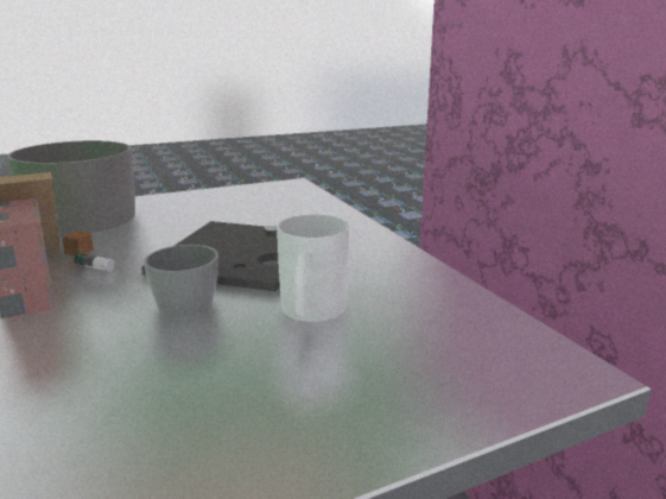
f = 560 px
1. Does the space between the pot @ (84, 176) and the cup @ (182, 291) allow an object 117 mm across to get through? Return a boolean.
true
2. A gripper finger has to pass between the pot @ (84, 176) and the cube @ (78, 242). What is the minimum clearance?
around 51 mm
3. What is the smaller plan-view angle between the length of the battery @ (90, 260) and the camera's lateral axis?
around 24°
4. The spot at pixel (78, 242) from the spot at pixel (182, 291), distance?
around 234 mm
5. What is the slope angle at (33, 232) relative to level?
around 90°
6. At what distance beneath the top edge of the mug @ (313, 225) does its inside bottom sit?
around 86 mm
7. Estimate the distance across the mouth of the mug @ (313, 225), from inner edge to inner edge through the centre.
around 69 mm
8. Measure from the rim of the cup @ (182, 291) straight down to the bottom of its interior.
around 44 mm
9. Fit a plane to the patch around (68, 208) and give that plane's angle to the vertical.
around 2°
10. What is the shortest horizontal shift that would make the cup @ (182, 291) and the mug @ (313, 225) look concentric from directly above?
around 134 mm
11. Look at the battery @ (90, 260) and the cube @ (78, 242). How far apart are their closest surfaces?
around 21 mm
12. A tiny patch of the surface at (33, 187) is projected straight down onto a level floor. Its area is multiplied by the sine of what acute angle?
around 41°
